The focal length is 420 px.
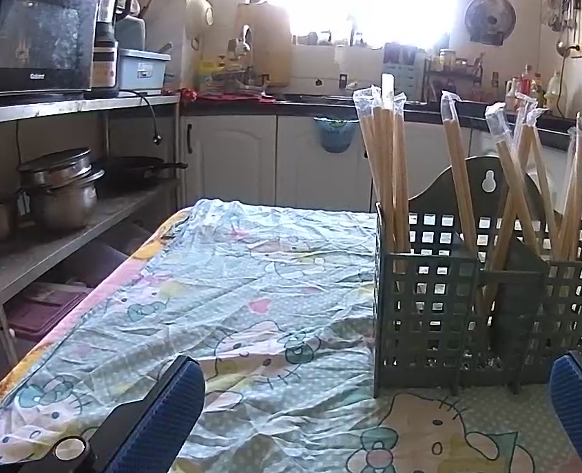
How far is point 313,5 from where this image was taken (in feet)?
6.968

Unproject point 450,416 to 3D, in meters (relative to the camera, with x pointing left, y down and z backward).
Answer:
(-0.103, 0.121, -0.252)

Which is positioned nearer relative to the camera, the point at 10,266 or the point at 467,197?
the point at 467,197

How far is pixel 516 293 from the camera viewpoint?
24.9 cm

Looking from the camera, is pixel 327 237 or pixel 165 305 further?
pixel 327 237

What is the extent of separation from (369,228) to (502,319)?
387 mm

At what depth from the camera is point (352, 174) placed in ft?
5.751

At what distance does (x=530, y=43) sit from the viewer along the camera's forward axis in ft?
6.318

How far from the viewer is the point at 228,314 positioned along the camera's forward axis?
0.394 meters

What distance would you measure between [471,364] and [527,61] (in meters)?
2.315

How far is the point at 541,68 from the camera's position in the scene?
1920 mm

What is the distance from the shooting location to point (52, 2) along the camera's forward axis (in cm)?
76.0

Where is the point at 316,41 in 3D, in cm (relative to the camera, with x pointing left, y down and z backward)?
(-10.5, -106.2, -215.0)

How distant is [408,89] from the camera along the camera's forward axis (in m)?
2.125

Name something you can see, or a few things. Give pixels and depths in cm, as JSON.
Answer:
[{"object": "worktop", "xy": [262, 290], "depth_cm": 43.9}, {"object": "green lattice utensil holder", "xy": [492, 321], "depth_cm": 26.6}]

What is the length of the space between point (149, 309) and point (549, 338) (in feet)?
1.153

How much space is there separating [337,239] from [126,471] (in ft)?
1.700

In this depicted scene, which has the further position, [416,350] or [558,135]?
[558,135]
